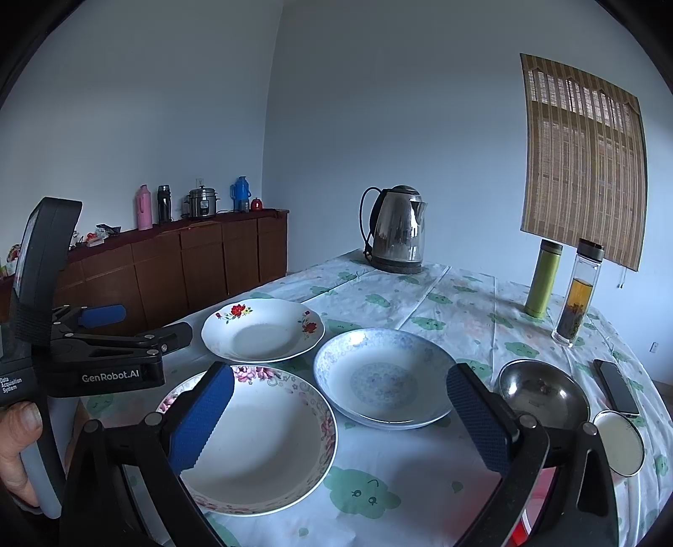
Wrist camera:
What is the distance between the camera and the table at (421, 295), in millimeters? 567
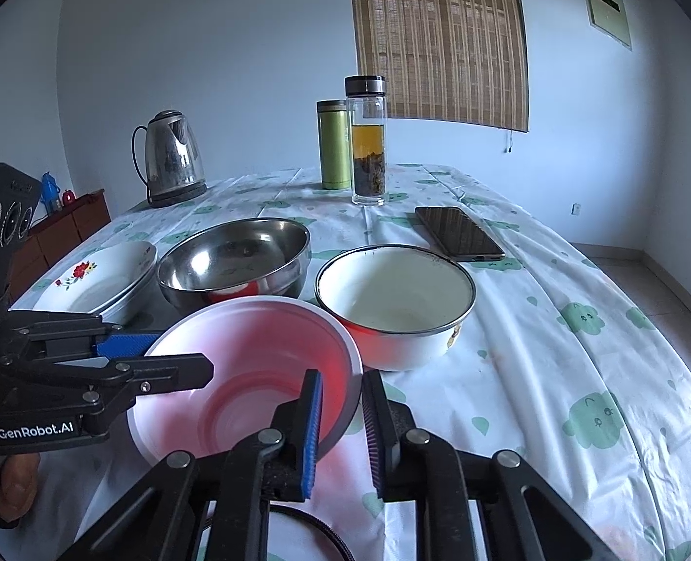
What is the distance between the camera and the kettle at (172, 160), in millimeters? 610
